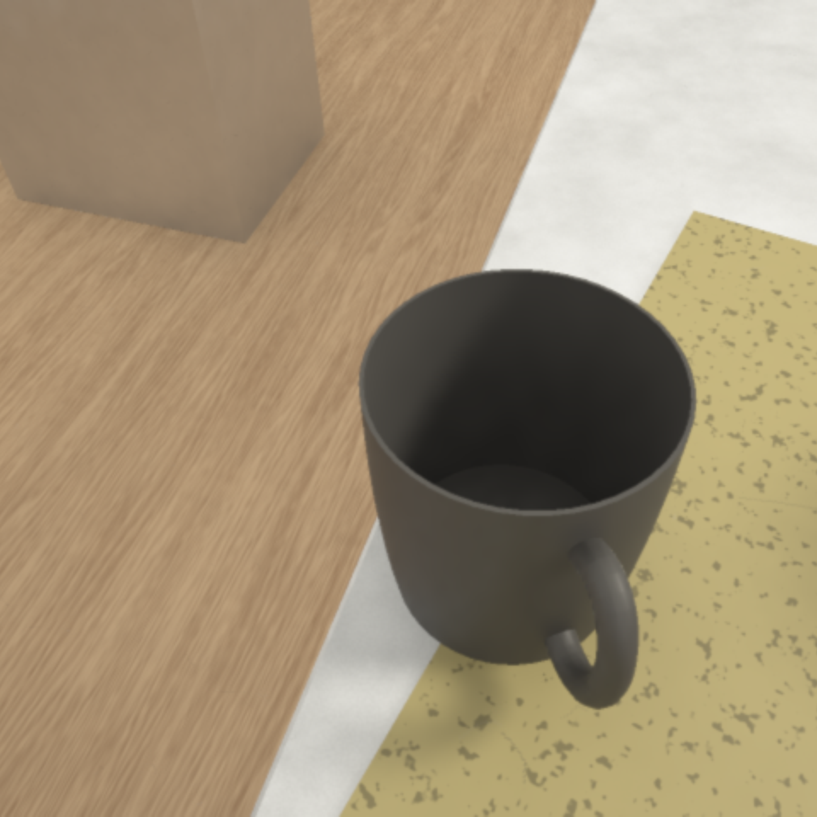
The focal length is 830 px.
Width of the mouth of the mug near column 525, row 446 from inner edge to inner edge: 8.5 cm
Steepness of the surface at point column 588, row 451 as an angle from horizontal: 85 degrees
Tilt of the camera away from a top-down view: 41 degrees
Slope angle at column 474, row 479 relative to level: 0 degrees
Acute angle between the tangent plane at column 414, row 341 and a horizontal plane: 89 degrees
